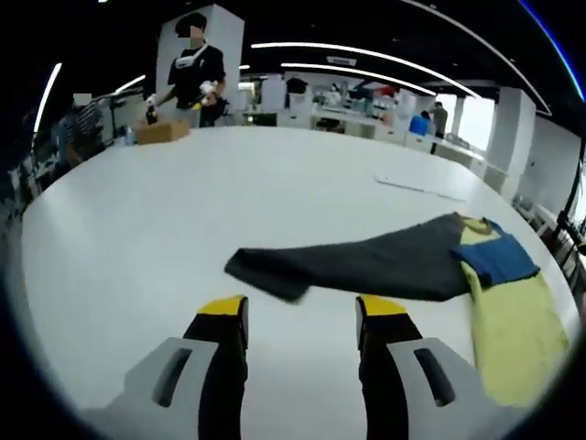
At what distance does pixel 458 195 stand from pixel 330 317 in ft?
1.784

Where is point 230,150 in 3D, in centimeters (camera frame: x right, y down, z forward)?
(-22.8, -20.8, 57.3)

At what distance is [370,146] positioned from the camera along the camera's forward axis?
2.553 ft

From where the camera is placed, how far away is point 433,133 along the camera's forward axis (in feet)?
9.726

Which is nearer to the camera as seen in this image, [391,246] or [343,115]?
[391,246]

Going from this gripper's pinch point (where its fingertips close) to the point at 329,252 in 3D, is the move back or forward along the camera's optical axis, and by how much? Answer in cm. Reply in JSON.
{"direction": "forward", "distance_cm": 9.9}

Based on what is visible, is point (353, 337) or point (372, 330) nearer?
point (372, 330)

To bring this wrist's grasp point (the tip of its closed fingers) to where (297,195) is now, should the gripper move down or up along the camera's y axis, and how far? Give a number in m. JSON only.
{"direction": "up", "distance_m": 0.086}

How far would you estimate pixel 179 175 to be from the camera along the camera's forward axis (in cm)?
40.0

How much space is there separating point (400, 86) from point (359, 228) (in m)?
7.199

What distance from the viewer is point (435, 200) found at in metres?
0.392

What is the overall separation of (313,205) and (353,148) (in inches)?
19.61

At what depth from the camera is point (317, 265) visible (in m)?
0.203

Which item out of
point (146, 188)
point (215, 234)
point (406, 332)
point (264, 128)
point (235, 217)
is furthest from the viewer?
point (264, 128)

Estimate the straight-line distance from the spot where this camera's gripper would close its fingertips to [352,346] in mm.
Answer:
76

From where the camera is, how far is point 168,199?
0.306m

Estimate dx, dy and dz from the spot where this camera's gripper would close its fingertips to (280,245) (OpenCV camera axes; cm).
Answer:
(-2.3, -1.4, 11.3)

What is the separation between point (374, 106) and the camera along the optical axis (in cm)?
499.8

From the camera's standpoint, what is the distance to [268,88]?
1967 mm

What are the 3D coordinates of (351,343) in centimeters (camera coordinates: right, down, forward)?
(4.3, 10.9, 13.7)

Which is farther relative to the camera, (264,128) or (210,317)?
(264,128)

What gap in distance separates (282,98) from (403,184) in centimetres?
214.1

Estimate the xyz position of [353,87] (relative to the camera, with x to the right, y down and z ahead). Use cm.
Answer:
(175.9, -428.3, 533.7)

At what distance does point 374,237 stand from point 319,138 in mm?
638

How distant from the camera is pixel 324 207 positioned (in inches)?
12.51

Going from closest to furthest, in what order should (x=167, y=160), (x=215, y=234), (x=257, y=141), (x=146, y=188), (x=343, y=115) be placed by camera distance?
(x=215, y=234)
(x=146, y=188)
(x=167, y=160)
(x=257, y=141)
(x=343, y=115)

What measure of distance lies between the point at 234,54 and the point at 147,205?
10.645 feet
